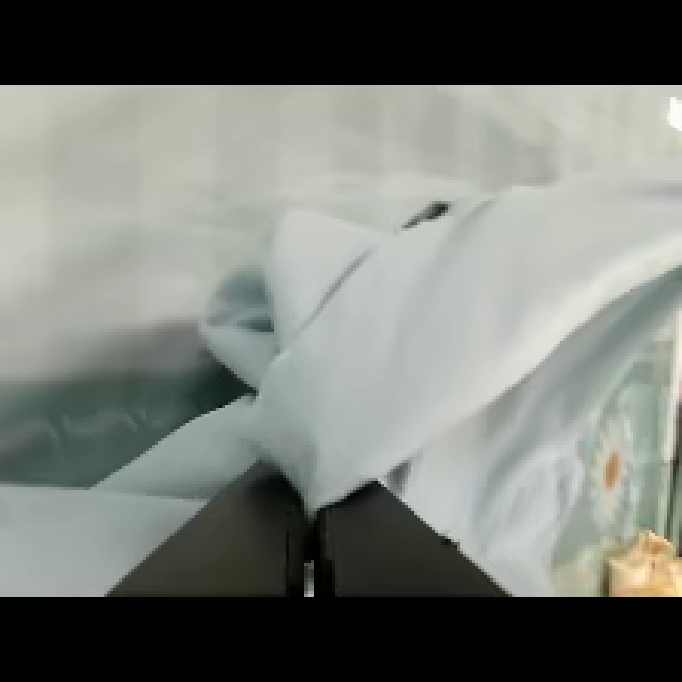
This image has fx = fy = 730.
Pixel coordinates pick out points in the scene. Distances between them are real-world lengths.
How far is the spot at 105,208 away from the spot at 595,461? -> Approx. 57.2 centimetres
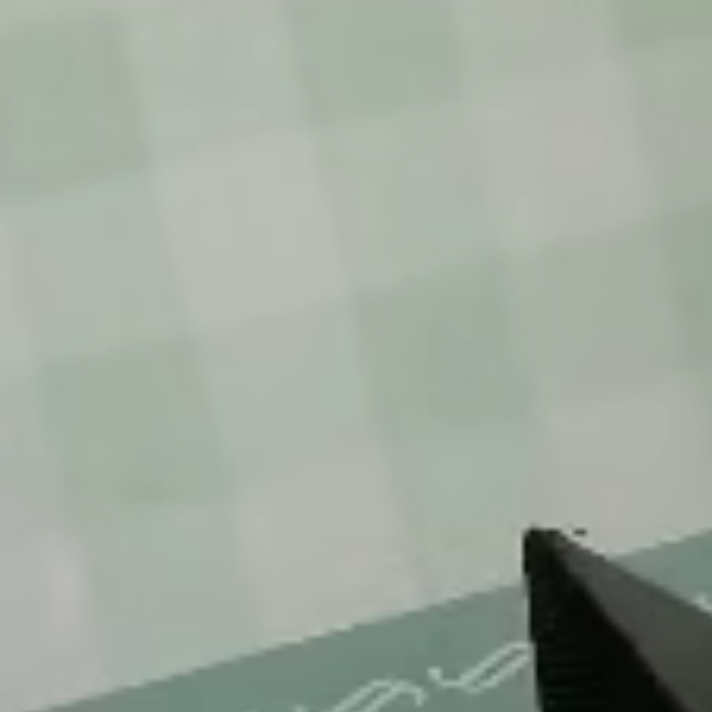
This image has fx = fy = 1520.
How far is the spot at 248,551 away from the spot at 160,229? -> Approx. 8.1 centimetres
